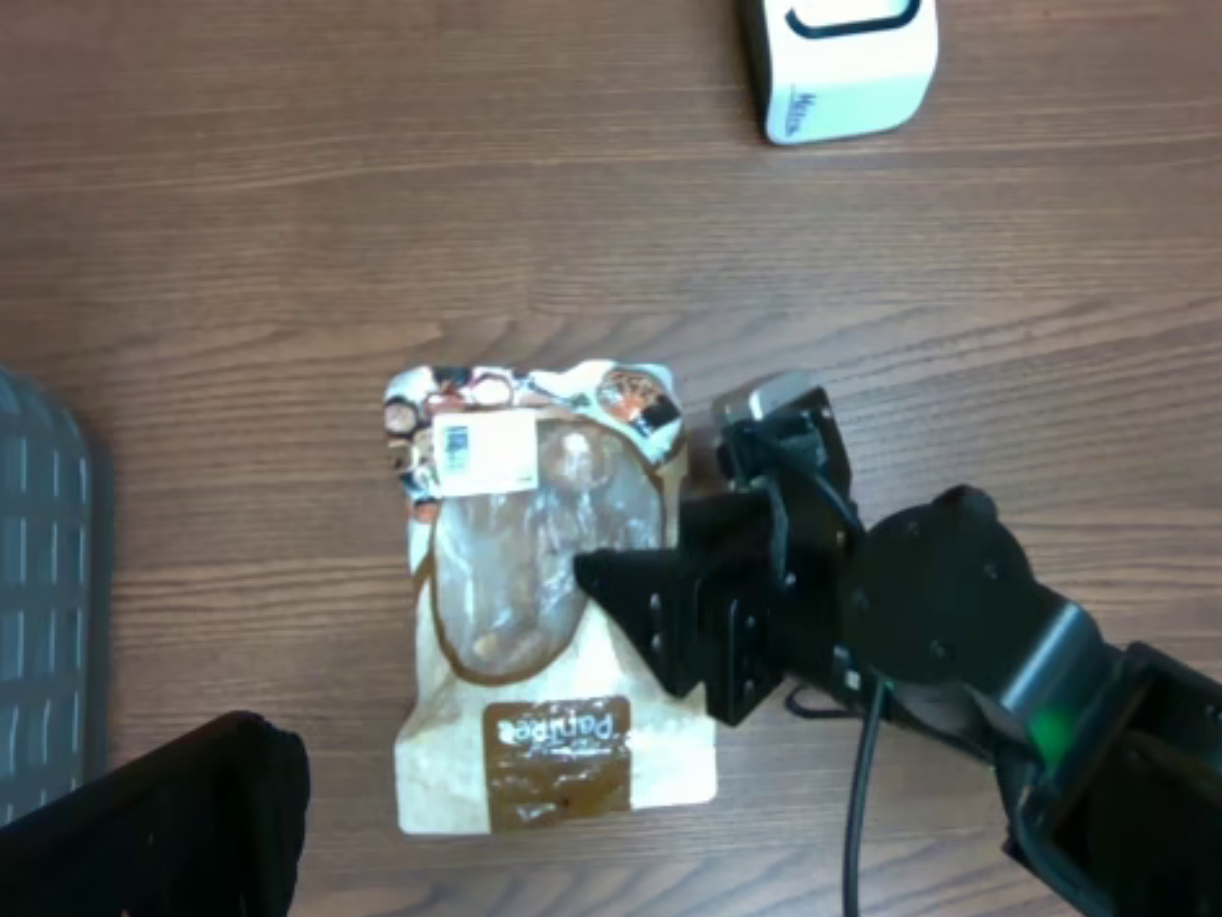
- How much is the width of the white printed label at (481,440)?
- 5.0 cm.
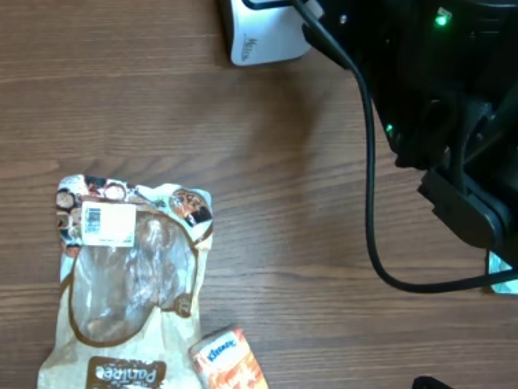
- How much is the width of the white barcode sticker at (107,217)?
- 4.7 cm.
